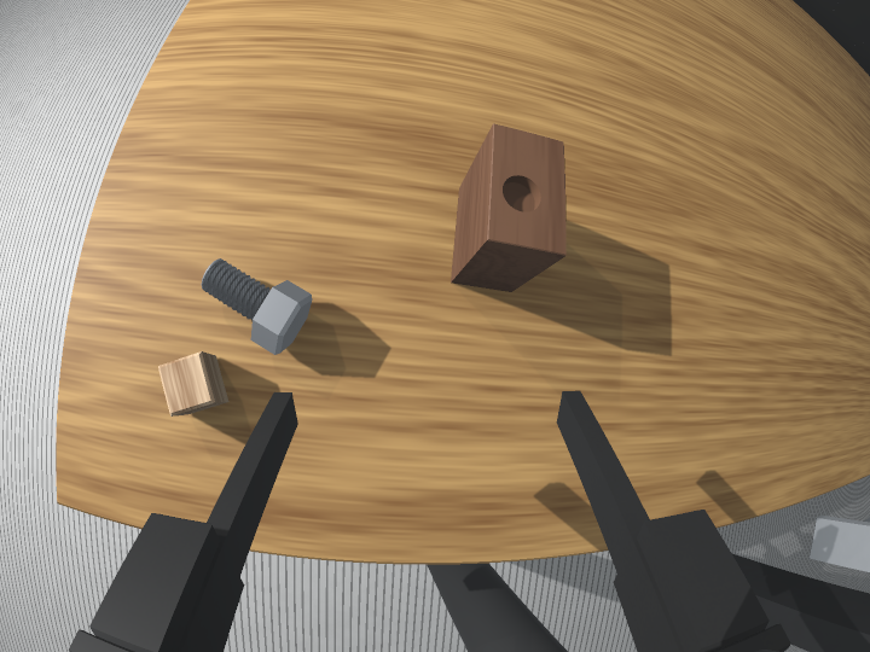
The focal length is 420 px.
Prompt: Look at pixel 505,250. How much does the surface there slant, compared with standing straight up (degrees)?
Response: 0

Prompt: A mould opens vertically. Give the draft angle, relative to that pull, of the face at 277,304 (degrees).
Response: 90

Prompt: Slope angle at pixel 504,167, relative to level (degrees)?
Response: 0

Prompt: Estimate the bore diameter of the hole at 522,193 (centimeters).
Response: 1.8

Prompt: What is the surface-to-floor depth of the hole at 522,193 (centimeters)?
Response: 0.7

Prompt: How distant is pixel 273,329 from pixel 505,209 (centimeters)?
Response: 11.8

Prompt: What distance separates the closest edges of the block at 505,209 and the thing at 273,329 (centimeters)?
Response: 7.7

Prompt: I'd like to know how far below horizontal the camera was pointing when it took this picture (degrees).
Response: 76

